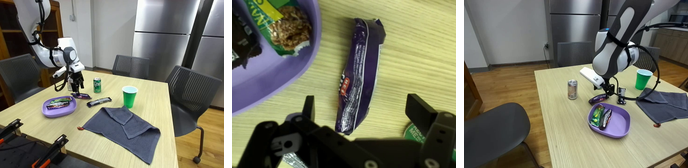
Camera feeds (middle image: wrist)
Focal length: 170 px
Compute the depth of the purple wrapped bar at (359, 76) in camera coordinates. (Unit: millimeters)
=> About 164 mm
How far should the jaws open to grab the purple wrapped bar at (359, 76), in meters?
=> About 0.036 m
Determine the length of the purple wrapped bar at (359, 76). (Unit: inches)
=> About 5.0 in
